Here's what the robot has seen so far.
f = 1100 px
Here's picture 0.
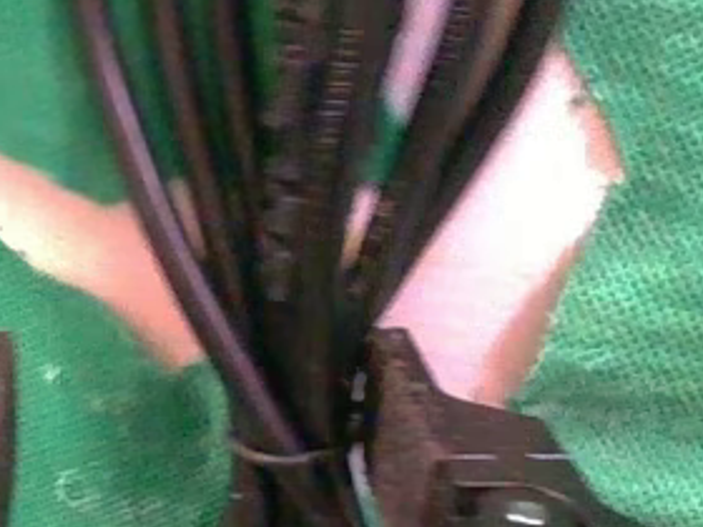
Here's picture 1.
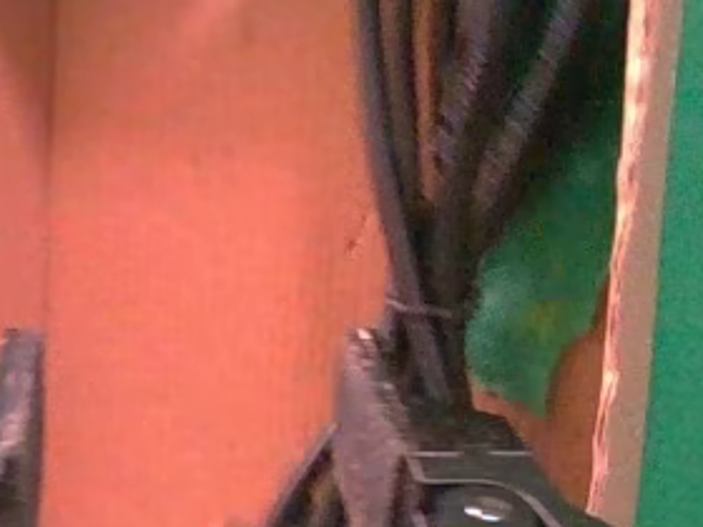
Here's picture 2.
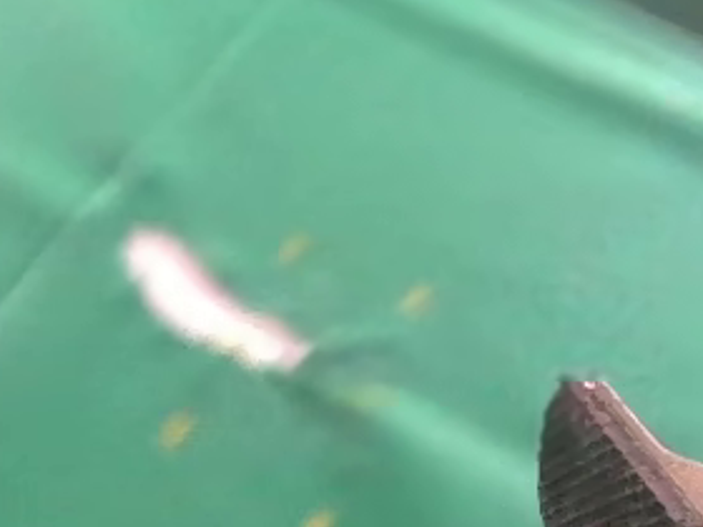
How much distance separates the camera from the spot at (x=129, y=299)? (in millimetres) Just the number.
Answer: 495
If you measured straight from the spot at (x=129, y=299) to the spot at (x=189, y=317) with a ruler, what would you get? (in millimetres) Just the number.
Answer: 29
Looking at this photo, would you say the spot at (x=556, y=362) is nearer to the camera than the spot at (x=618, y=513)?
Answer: Nope.
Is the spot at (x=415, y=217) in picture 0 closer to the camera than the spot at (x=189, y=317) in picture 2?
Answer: Yep.
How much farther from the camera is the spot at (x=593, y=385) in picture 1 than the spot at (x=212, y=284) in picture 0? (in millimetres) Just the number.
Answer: 94
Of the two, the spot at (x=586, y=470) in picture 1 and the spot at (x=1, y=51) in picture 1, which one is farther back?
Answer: spot at (x=1, y=51) in picture 1
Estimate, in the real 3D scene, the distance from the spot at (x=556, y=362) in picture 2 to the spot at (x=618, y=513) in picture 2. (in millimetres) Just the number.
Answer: 423
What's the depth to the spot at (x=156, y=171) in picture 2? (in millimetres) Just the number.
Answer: 559
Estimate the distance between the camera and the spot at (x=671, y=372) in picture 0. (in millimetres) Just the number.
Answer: 156
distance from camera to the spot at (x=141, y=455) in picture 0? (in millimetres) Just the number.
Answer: 179
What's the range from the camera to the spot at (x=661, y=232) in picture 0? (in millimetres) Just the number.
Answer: 154
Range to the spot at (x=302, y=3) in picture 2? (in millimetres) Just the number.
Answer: 705
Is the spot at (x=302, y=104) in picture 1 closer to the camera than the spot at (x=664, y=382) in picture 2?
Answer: Yep.
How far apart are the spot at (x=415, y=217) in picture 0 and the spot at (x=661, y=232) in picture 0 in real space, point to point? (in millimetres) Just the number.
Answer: 32
